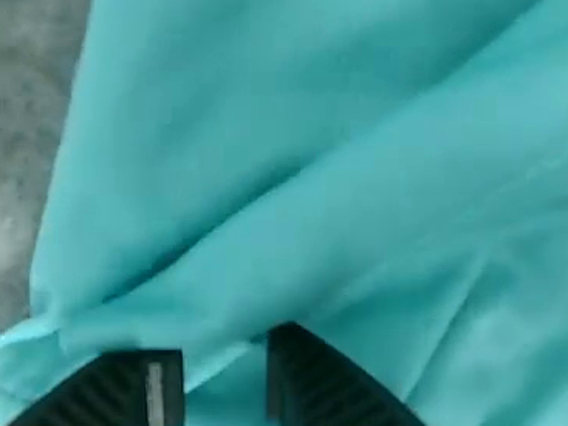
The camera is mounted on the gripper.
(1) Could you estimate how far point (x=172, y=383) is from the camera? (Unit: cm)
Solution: Relative to the camera, point (x=172, y=383) sits at a depth of 11.9 cm.
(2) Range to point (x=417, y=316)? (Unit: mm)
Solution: Relative to the camera, point (x=417, y=316) sits at a depth of 133 mm.
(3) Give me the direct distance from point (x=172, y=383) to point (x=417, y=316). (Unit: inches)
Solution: The distance separating point (x=172, y=383) and point (x=417, y=316) is roughly 1.9 in.
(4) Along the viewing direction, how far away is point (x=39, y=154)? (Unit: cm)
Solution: The range from the camera to point (x=39, y=154) is 12.9 cm.
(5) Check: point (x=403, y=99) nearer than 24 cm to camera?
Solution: yes
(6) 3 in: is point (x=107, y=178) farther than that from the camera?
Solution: yes
